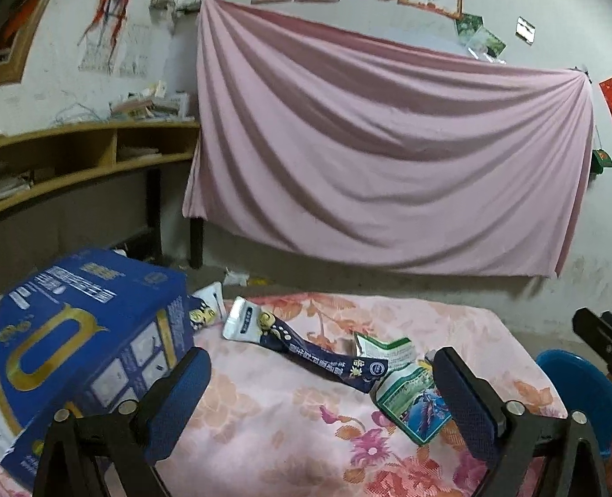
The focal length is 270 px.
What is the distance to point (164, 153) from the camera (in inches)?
38.47

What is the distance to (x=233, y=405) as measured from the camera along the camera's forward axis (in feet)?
0.536

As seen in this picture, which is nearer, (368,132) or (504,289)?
(368,132)

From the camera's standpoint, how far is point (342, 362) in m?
0.203

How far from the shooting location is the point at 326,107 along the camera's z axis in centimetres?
93.1

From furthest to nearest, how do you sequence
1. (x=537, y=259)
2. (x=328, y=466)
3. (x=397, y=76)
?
1. (x=537, y=259)
2. (x=397, y=76)
3. (x=328, y=466)

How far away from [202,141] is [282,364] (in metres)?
1.040

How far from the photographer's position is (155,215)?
1277 mm

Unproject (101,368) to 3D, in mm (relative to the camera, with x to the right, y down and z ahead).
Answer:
(-110, 60, 102)

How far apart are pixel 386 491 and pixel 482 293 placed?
1.310 meters

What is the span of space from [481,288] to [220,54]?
1.605 metres

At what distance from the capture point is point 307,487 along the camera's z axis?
0.370ft

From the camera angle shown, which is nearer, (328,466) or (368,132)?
(328,466)

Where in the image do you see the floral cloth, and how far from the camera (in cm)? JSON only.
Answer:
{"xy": [273, 439], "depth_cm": 14.3}

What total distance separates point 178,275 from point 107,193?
114.6 centimetres

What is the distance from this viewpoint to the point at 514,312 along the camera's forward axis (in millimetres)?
1110

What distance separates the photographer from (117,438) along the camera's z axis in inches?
1.73

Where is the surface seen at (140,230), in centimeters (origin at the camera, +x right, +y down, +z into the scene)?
(-87.2, -11.3, 122.9)

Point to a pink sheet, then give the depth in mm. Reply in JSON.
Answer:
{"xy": [384, 162], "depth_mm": 984}

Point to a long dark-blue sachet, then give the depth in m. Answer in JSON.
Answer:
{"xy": [313, 351], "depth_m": 0.218}

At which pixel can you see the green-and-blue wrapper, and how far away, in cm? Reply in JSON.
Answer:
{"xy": [410, 399], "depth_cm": 17.2}

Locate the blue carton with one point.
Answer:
(84, 342)
